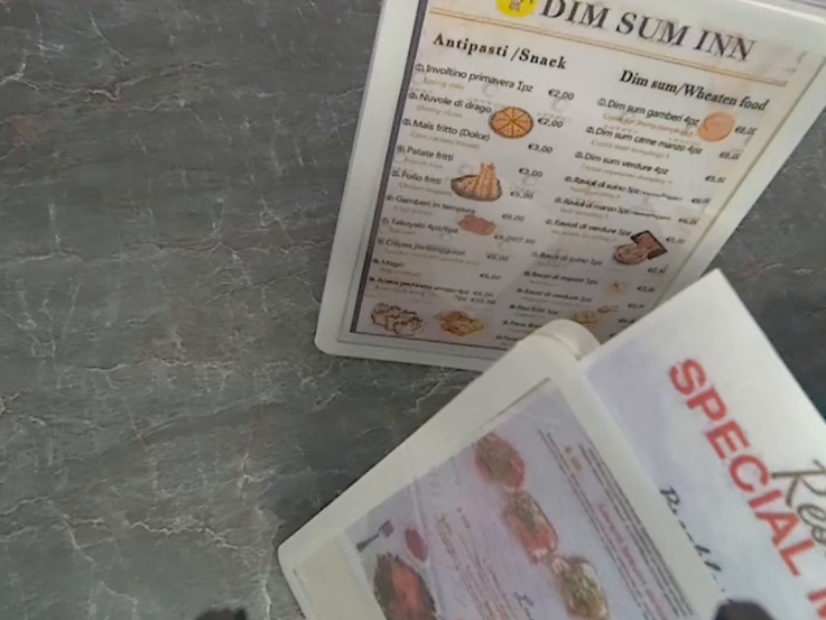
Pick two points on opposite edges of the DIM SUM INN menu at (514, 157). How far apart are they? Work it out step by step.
Actual size: about 16.7 cm
Edge pixels: (358, 126), (749, 206)
Size in the image = sqrt((749 - 358)^2 + (206 - 126)^2) = 399 px
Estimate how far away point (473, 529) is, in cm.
23.2
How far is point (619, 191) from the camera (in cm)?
31.4
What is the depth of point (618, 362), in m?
0.183
